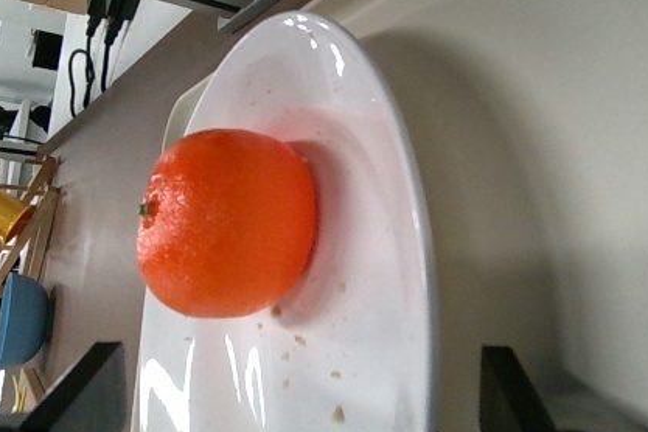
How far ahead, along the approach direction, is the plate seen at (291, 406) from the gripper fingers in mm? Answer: 62
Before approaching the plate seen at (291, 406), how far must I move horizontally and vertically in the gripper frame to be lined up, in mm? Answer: 11 to the left, 50 down
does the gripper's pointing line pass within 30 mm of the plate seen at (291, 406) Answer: no
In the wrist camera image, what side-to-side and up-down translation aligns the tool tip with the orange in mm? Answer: 30 to the left, 31 up
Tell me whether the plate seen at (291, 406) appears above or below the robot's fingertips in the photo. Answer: below
